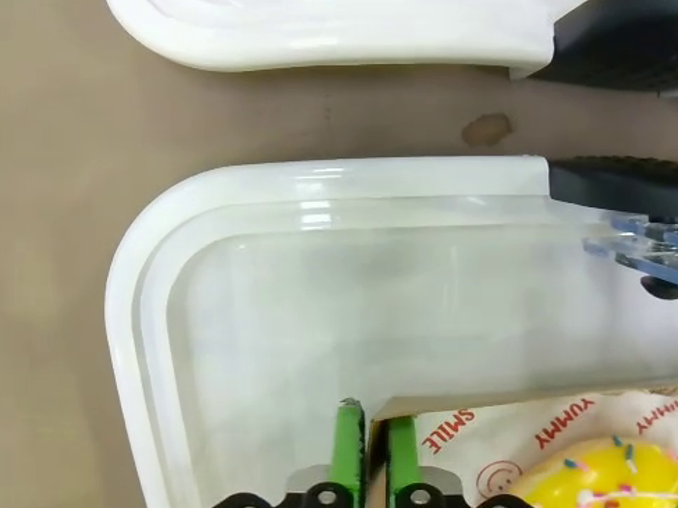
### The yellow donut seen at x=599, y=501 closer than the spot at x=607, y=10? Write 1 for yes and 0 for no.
0

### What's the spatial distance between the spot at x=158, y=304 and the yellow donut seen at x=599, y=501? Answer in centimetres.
approx 15.2 centimetres

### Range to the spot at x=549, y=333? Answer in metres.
I'd estimate 0.156 metres.

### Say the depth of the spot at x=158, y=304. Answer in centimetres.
The camera is 13.8 centimetres from the spot at x=158, y=304.

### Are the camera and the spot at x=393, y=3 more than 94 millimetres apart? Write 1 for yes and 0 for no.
1

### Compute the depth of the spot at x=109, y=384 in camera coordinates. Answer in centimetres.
Close to 16.7 centimetres.

